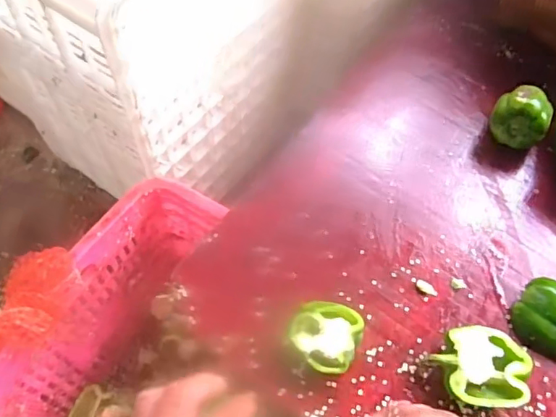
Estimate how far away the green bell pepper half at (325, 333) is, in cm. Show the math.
Endpoints: (286, 335), (362, 335)
Physical size ≈ 7.6 cm
Size in the image = 362 - 286 = 76 px
Focal length ≈ 530 px
Depth = focal length * physical size / size in the image = 530 * 7.6 / 76 = 53.0 cm
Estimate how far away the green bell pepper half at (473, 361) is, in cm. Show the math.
Endpoints: (426, 359), (532, 359)
Physical size ≈ 10.5 cm
Size in the image = 532 - 426 = 106 px
Depth = focal length * physical size / size in the image = 530 * 10.5 / 106 = 52.5 cm
